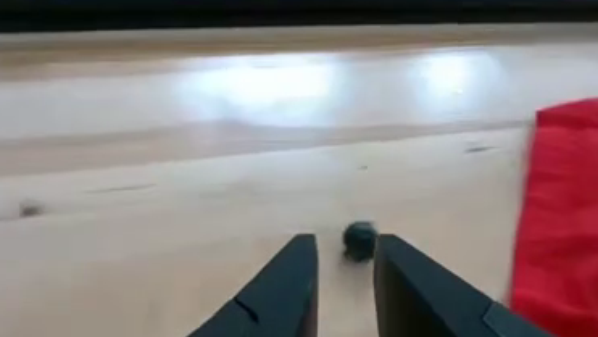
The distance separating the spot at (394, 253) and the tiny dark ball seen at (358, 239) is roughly 10.0 centimetres.
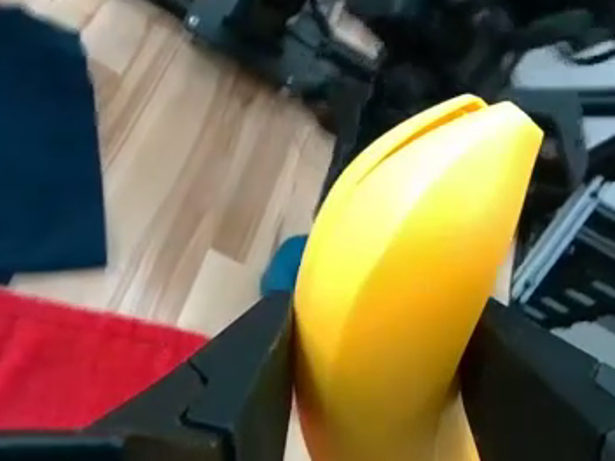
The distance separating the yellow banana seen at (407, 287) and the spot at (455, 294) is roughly 0.7 centimetres.
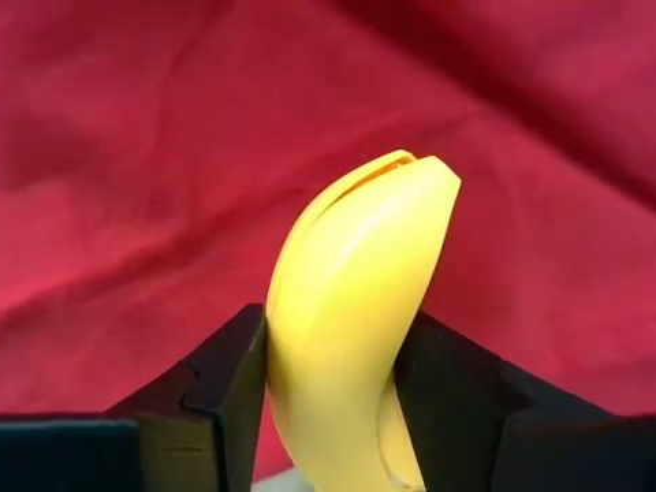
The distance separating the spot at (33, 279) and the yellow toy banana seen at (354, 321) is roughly 10.4 centimetres.
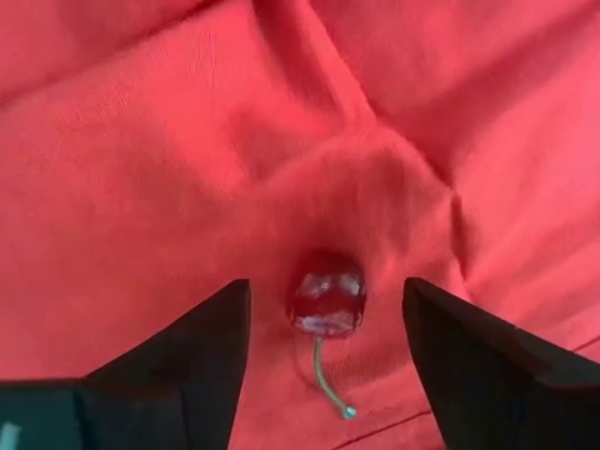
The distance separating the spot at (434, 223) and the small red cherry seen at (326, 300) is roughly 3.6 centimetres.
